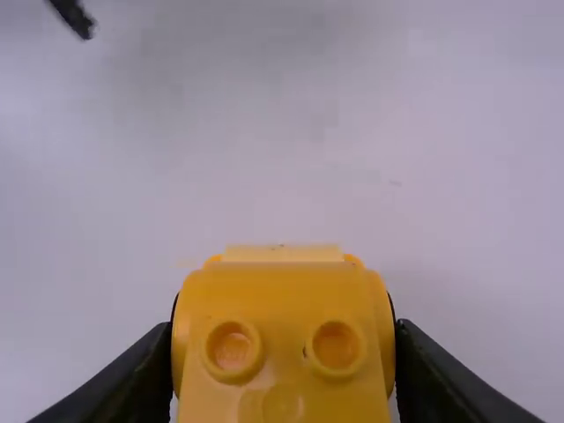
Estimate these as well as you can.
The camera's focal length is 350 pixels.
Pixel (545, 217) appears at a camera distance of 0.148 m.
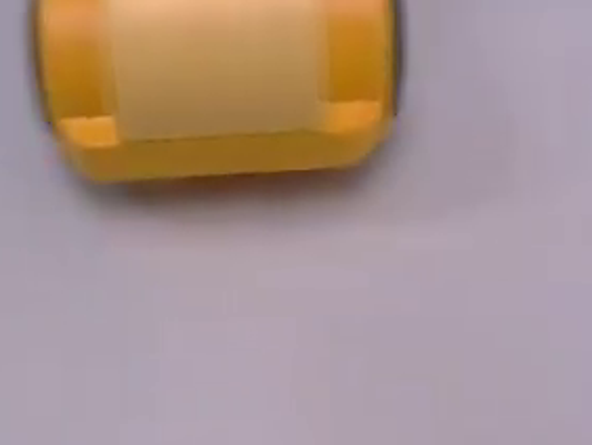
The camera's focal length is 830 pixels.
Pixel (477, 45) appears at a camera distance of 0.172 m.
